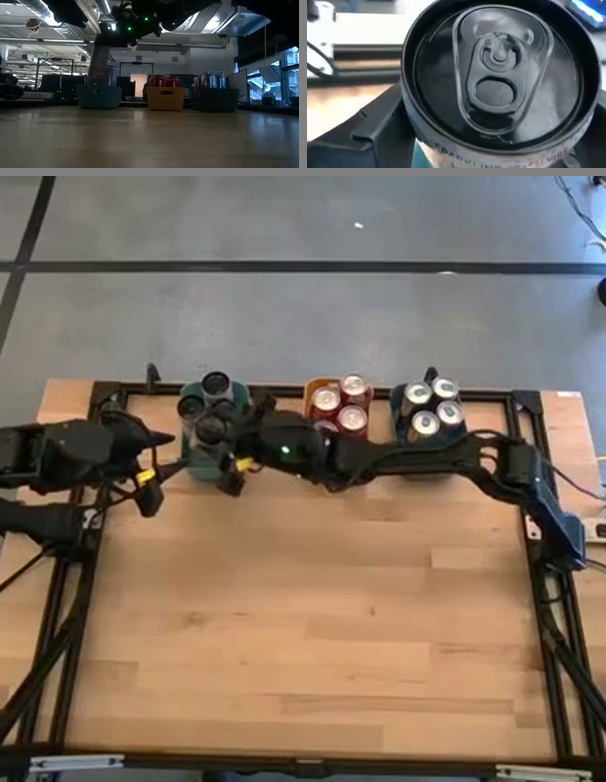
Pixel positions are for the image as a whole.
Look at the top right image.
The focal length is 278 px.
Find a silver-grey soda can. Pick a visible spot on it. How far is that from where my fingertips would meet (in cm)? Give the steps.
Where the fingertips would meet: at (493, 93), depth: about 10.9 cm
Silver-grey soda can: at (499, 84), depth: about 7.8 cm
Forward = object depth - fingertip depth = 7.8 - 10.9 = -3.1 cm
Right of the fingertips: about -0.1 cm
Down from the fingertips: about -0.8 cm
Total distance = sqrt(forward^2 + right^2 + down^2) = sqrt((-3.1)^2 + (-0.1)^2 + (-0.8)^2) = 3.2 cm
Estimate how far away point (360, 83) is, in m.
0.39
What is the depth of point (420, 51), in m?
0.09
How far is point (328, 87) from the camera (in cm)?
36.9
